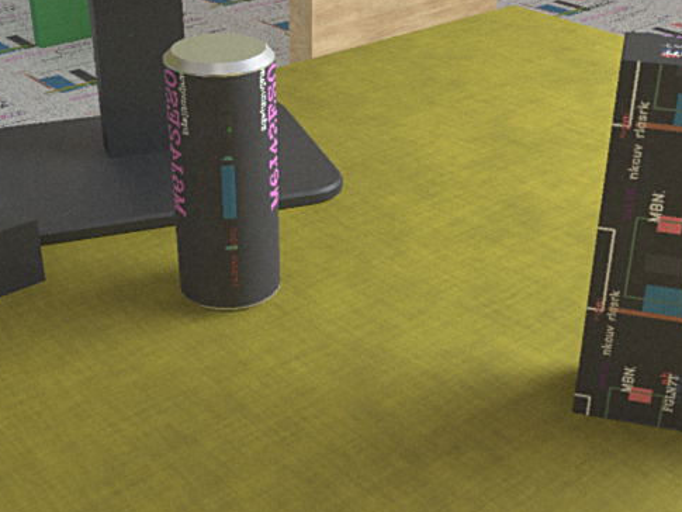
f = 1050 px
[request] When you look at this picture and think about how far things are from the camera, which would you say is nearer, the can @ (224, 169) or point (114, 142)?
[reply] can @ (224, 169)
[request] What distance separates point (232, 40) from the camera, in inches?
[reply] 20.0
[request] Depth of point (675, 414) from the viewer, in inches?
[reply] 18.0
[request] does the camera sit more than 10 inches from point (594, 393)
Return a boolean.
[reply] true
